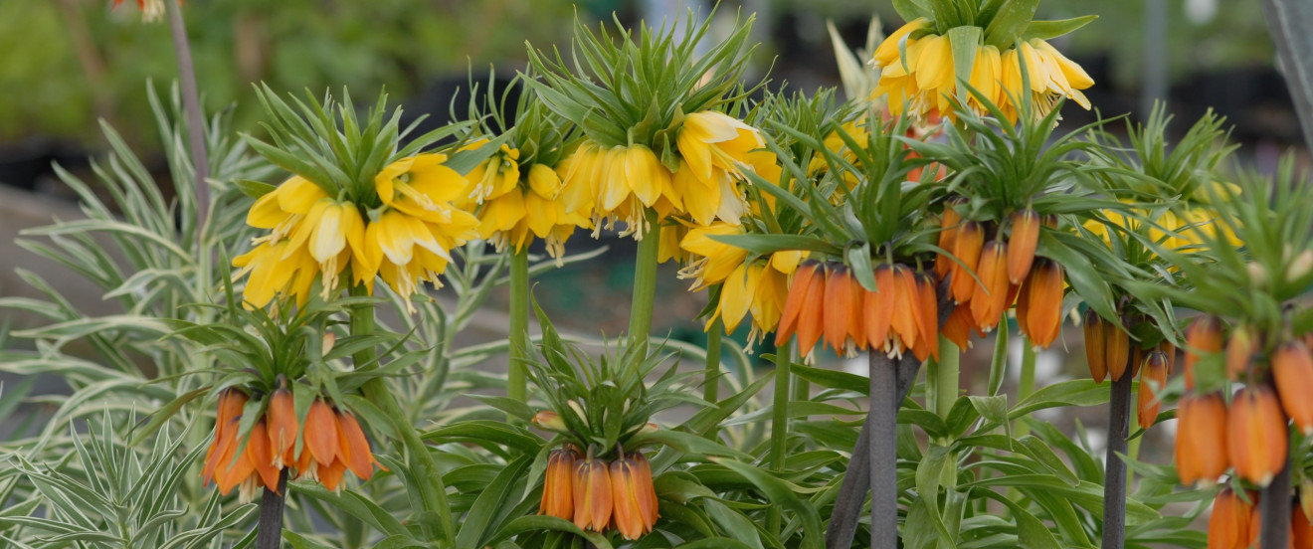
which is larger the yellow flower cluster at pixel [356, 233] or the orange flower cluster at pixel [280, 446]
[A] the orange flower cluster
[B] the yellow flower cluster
[B]
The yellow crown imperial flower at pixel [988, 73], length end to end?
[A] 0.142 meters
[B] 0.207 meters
[A]
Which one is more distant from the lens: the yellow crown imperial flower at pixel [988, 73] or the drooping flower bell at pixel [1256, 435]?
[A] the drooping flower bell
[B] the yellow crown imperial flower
[B]
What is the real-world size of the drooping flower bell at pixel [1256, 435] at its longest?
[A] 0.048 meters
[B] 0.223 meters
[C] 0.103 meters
[A]
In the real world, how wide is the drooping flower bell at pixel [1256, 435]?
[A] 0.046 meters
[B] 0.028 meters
[B]
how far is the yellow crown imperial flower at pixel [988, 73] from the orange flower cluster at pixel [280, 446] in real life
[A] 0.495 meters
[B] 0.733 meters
[A]
